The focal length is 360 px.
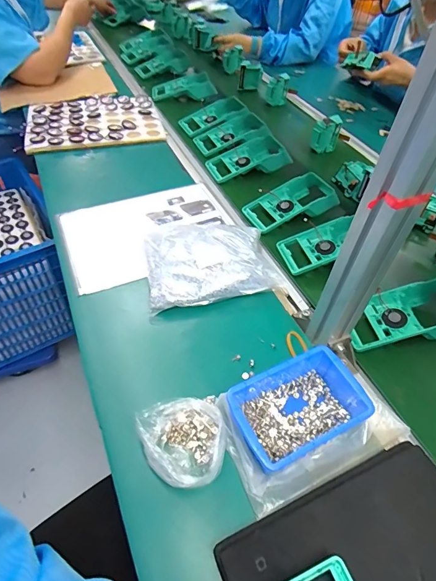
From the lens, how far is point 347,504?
367mm

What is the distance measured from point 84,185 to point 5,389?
78.4cm

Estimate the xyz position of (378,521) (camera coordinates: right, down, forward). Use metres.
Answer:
(0.159, 0.229, 0.358)

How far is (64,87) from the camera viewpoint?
1.071m

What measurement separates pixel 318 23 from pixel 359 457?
1433 millimetres

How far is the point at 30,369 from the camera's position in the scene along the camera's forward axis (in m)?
1.181

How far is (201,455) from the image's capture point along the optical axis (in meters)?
0.414

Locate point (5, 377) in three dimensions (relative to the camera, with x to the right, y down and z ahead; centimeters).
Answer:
(-68.4, 28.0, 116.7)

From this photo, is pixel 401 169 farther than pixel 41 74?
No

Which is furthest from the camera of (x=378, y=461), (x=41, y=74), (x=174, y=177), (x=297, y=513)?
(x=41, y=74)

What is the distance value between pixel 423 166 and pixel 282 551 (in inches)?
14.29

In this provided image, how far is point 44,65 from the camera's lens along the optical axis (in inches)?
40.29

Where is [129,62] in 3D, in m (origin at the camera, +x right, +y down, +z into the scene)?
(-0.301, -0.777, 1.227)

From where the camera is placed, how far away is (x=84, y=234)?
0.683 meters

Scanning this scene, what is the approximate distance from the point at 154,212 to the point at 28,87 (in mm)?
676

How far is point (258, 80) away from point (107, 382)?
41.54 inches

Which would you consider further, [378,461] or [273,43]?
[273,43]

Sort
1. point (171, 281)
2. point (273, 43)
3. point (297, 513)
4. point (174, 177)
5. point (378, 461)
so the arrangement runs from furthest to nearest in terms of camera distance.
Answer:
point (273, 43)
point (174, 177)
point (171, 281)
point (378, 461)
point (297, 513)

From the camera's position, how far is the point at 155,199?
73.0 cm

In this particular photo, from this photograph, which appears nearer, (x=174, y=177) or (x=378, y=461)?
(x=378, y=461)

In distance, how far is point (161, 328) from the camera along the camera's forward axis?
54.0cm

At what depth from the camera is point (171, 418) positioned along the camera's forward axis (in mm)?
438

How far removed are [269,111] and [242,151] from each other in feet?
1.395
